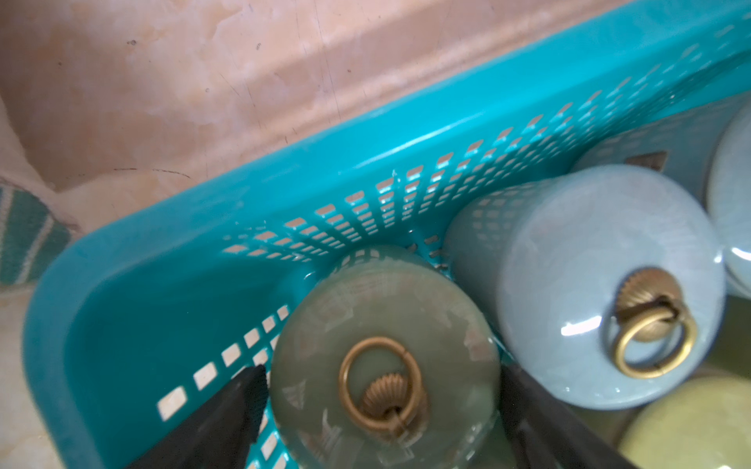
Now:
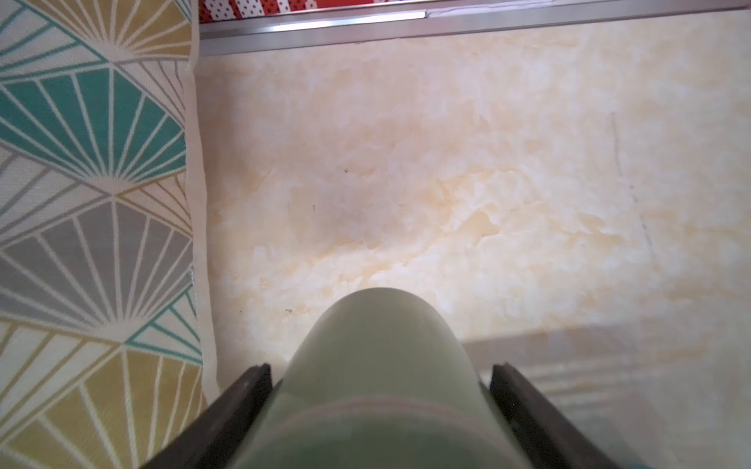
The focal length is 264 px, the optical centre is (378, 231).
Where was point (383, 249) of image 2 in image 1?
out of view
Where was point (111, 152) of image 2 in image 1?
out of view
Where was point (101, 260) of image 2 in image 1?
out of view
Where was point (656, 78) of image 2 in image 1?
out of view
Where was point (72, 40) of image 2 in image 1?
out of view
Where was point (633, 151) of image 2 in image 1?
out of view
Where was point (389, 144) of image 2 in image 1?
out of view
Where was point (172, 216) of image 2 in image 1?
out of view
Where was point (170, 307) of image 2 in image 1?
out of view
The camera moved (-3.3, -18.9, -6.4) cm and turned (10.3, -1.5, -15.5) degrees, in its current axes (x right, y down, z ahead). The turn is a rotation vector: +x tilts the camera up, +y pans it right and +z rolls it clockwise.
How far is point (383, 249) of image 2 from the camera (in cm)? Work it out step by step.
Same point in image 1: out of view, so can't triangulate
Depth ≈ 26.3 cm
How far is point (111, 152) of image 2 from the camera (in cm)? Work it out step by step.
Same point in image 1: out of view, so can't triangulate
Depth ≈ 16.2 cm
